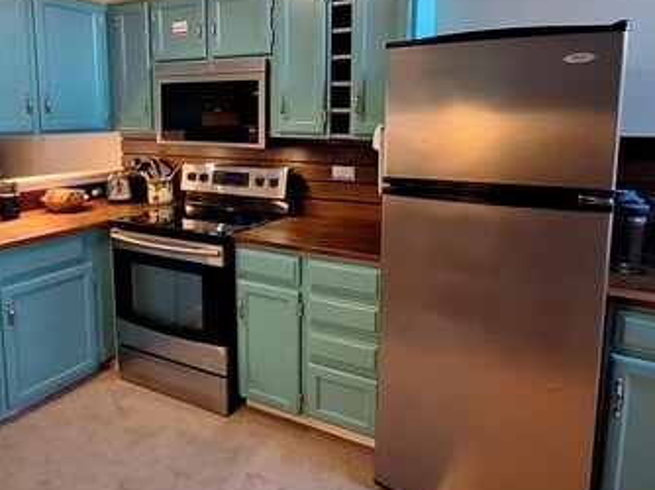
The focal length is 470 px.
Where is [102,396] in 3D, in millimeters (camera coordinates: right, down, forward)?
(-1227, 789, 2658)

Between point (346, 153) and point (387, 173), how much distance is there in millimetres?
872

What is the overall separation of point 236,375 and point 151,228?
0.87 meters

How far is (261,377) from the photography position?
7.98ft

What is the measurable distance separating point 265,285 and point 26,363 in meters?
1.29

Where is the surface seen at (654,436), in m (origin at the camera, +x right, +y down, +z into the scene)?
(1.08, 0.60, 1.71)

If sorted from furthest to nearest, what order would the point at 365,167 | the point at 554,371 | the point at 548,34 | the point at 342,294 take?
the point at 365,167 → the point at 342,294 → the point at 554,371 → the point at 548,34

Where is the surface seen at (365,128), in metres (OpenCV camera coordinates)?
(0.18, -0.60, 2.26)

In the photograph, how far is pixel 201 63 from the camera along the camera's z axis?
2.60 meters

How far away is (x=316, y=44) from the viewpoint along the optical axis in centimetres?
227

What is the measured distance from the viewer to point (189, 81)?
105 inches

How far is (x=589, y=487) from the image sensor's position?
1735mm

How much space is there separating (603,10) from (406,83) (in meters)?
1.08

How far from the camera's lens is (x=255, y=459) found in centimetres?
225

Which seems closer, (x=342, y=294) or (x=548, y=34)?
(x=548, y=34)

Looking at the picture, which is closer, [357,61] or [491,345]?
[491,345]

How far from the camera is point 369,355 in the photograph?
2153mm

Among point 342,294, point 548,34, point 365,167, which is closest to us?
point 548,34

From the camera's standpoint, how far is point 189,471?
7.13ft

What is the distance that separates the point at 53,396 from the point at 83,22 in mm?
2217

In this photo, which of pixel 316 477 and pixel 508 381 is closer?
pixel 508 381

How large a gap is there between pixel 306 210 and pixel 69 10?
192cm

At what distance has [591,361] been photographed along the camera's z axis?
5.27 ft
